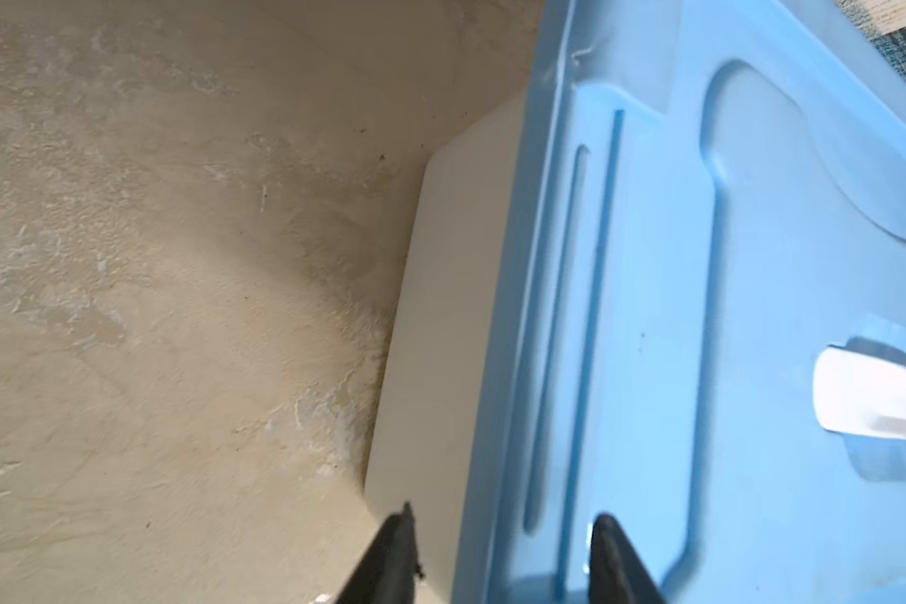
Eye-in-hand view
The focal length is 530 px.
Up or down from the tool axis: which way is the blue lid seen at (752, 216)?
up
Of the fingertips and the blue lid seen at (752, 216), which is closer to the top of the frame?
the blue lid seen at (752, 216)
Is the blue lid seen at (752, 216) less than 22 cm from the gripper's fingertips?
yes
